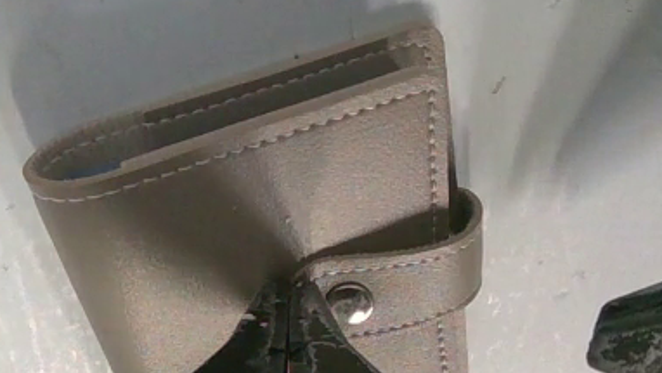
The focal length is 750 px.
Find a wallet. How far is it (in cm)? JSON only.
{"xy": [248, 184], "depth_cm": 13.2}
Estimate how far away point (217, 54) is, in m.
0.13
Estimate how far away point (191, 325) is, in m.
0.15
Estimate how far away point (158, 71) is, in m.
0.13
